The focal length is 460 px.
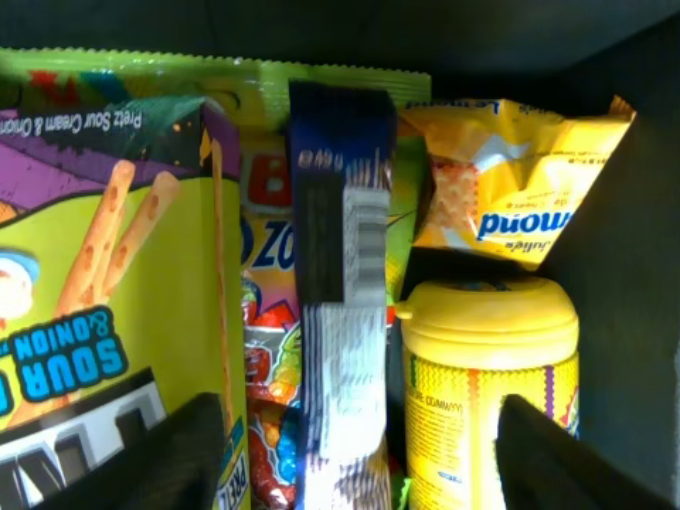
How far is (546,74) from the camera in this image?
157 millimetres

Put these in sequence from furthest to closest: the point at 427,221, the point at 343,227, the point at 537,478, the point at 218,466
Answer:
1. the point at 427,221
2. the point at 343,227
3. the point at 218,466
4. the point at 537,478

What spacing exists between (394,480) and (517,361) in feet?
0.203

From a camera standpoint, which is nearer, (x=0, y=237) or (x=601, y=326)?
(x=0, y=237)

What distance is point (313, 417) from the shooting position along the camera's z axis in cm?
13.0

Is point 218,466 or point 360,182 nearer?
point 218,466

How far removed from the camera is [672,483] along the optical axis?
0.116 m

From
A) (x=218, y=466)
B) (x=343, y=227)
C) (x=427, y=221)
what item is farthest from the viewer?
(x=427, y=221)

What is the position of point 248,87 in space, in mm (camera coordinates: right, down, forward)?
(-28, -52, 145)

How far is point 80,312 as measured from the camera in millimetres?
106

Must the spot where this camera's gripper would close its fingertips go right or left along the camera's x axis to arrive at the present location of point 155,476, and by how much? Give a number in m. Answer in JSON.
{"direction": "left", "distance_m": 0.029}

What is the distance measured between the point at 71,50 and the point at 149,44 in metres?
0.023

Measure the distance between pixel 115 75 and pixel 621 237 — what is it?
15.7 cm

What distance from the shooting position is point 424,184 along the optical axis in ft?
0.480

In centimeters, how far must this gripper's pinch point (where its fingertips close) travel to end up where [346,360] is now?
3.1

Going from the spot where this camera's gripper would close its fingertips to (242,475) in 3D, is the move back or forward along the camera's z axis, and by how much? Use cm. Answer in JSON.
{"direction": "forward", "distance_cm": 3.1}

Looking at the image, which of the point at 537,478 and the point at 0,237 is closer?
the point at 537,478

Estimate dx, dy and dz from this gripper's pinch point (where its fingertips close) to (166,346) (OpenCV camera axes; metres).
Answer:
(-0.043, -0.013, 0.013)

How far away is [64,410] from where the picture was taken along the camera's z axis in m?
0.105

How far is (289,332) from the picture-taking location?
0.148 m

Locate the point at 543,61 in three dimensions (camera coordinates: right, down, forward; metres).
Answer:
(0.066, -0.063, 0.146)

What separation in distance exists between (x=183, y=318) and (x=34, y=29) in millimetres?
88

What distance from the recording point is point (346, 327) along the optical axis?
12.5cm

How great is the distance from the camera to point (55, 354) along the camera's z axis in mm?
105

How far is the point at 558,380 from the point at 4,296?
0.474 ft

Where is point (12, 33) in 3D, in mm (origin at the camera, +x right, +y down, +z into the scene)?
(-87, -59, 125)

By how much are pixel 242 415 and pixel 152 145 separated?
0.073m
